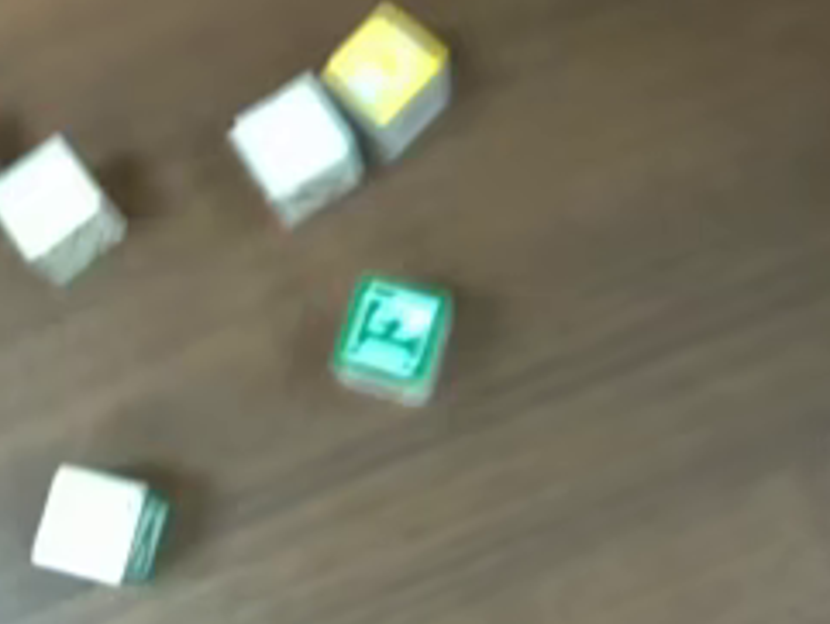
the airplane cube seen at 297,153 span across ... 35 mm.
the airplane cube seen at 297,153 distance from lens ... 369 mm.
